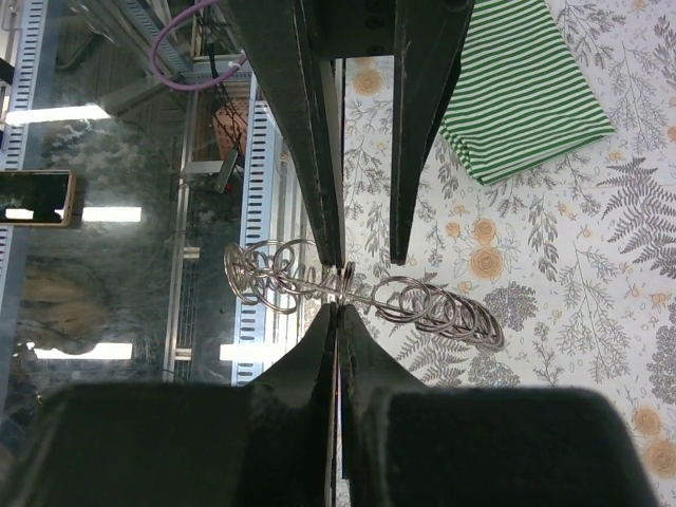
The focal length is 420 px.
Q1. The surface at <276, 71> and the cloth located at <519, 95>: which one is nearer to the camera?
A1. surface at <276, 71>

Q2. Going by depth from the camera, is the surface at <108, 331> the nearer one relative to the surface at <442, 50>?
A2. No.

Q3. Distance between the surface at <276, 71> and the cloth located at <519, 95> please
Give it in cm. Just the number.
A3. 52.0

